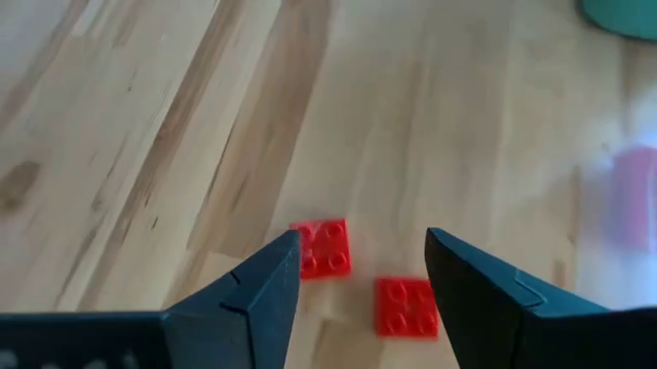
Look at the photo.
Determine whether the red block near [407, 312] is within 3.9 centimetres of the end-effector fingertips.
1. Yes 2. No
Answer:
2
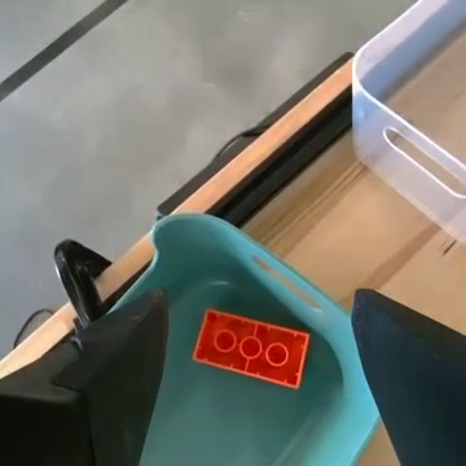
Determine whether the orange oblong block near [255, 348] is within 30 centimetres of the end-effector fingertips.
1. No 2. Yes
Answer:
2
